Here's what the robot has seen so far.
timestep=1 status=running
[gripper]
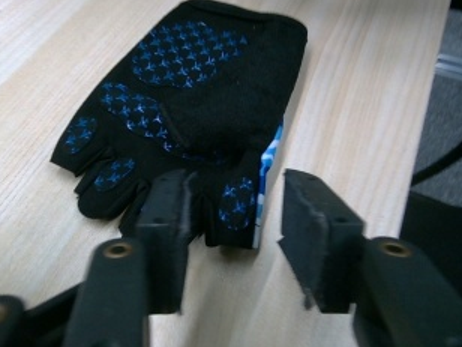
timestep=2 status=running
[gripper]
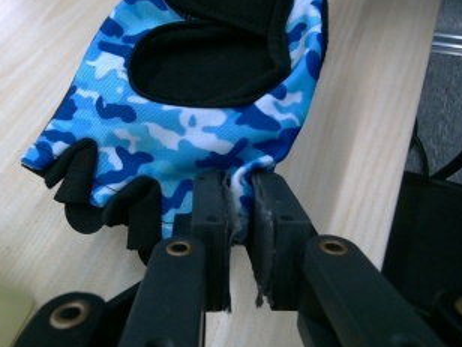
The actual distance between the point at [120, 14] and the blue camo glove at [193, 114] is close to 4.3 centimetres.
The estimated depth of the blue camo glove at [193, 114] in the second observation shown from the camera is 8.8 centimetres.
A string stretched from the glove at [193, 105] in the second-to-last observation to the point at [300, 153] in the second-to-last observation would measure 5.0 centimetres.
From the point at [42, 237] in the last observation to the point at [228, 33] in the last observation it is 12.5 centimetres.
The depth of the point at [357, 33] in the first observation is 17.6 centimetres.
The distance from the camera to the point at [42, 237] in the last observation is 15.0 centimetres.
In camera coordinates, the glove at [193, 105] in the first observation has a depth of 12.8 centimetres.
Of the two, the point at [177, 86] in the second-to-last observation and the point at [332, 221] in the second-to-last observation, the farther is the point at [177, 86] in the second-to-last observation.
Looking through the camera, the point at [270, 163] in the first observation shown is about 12.5 centimetres away.
